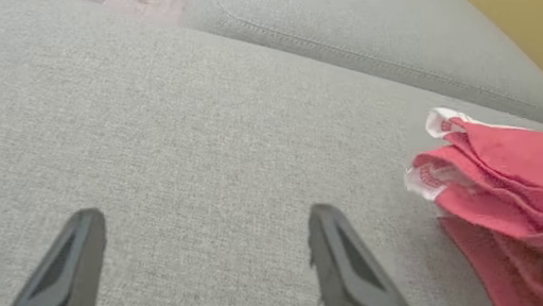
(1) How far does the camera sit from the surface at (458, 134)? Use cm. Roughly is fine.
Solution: 28 cm
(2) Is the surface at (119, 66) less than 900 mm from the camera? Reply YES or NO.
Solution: YES
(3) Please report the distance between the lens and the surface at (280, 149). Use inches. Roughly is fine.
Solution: 13 in
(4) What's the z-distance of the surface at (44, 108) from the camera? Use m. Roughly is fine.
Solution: 0.29 m
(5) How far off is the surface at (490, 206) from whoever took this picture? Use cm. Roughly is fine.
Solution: 25 cm
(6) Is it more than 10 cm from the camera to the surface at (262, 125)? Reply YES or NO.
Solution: YES
